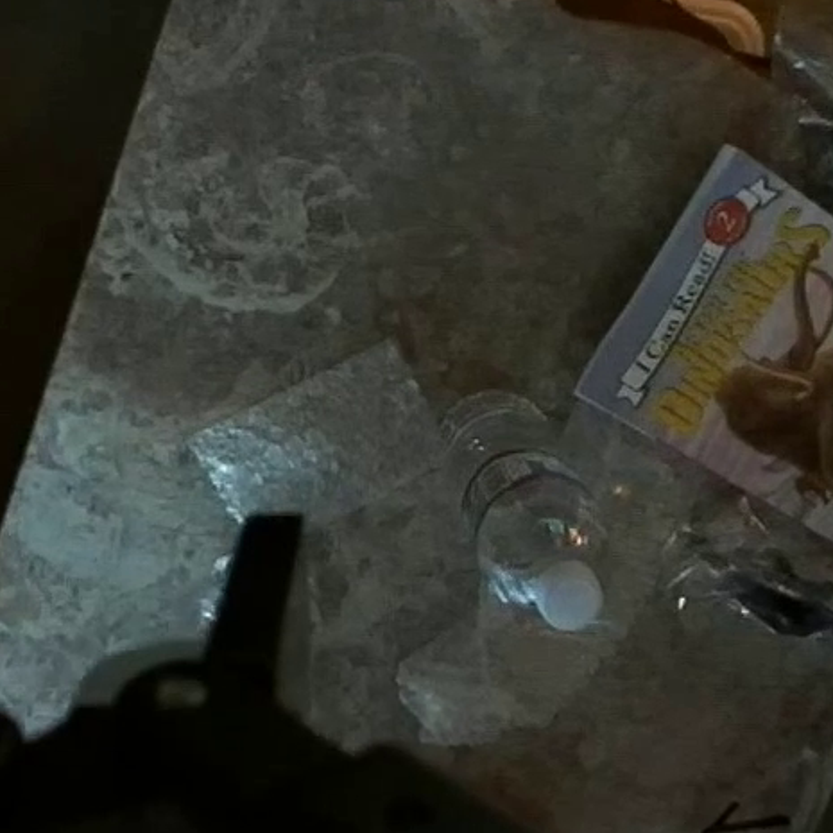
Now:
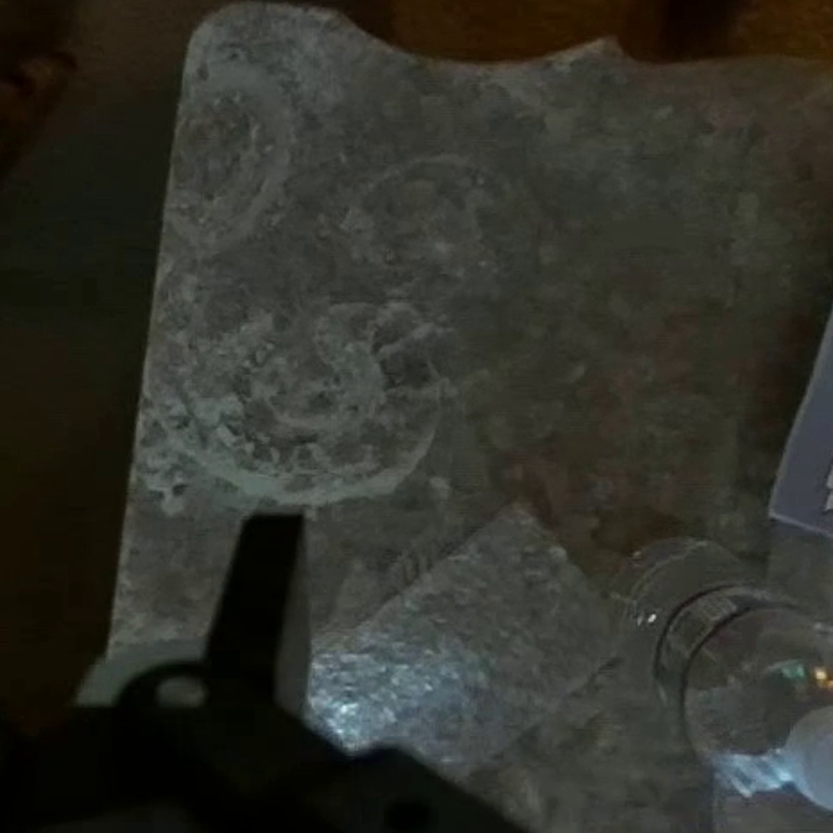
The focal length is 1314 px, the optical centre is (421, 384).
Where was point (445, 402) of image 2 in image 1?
[350, 251]
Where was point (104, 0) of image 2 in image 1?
out of view
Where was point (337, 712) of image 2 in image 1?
[218, 469]
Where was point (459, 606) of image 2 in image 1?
[328, 409]
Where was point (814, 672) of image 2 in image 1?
[569, 531]
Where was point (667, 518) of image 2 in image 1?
[500, 373]
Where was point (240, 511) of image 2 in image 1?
[172, 303]
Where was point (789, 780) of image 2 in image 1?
[533, 599]
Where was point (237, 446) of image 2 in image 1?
[179, 252]
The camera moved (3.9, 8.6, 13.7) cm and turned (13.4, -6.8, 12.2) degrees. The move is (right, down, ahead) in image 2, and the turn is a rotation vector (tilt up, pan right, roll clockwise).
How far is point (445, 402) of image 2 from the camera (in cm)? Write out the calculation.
In image 1: (350, 251)
Lens distortion: small
With the camera's turn undone = (350, 251) rotated by (-13.4, 6.8, -12.2) degrees = (512, 559)
Parallax in y = 559 − 402 = 157 px
Pixels from centre = 559 − 384 = 175 px
Depth = (focal length × move down − pixels from centre × move ahead) ÷ parallax = (1314 × 8.6 − 175 × 13.7) ÷ 157 = (11300.4 − 2397.5) ÷ 157 = 8902.9 ÷ 157 = 56.7 cm
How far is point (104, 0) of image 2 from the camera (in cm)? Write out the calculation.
In image 1: out of view, so can't triangulate
Depth ≈ 109.0 cm
